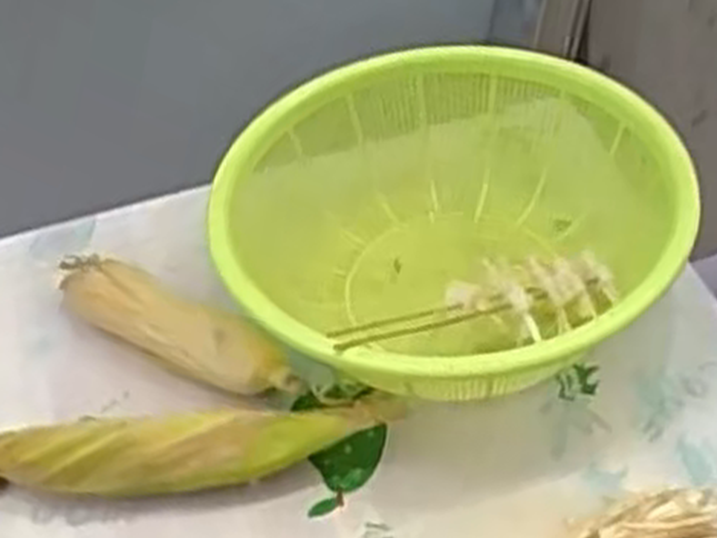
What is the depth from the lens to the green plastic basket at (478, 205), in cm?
79.6
